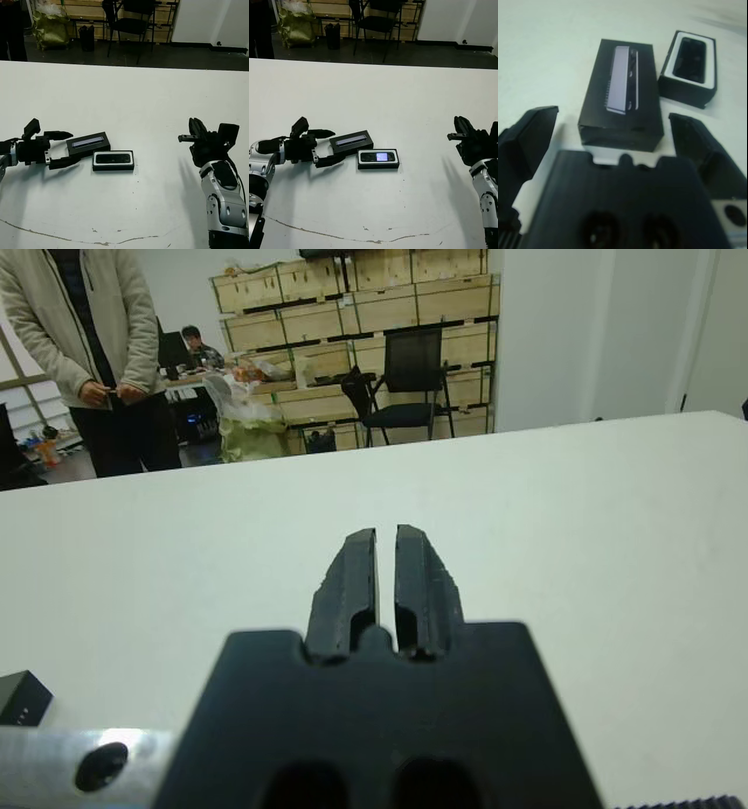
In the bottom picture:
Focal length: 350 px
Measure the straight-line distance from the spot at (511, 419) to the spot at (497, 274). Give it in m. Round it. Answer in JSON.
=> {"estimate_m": 0.97}
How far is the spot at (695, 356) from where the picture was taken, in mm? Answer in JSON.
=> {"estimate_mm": 2331}
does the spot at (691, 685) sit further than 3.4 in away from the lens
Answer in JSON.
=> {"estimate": true}
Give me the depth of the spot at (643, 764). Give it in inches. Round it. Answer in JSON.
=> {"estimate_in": 6}
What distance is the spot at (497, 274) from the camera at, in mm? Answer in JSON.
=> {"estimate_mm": 2361}
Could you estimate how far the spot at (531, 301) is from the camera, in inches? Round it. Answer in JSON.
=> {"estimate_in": 91}
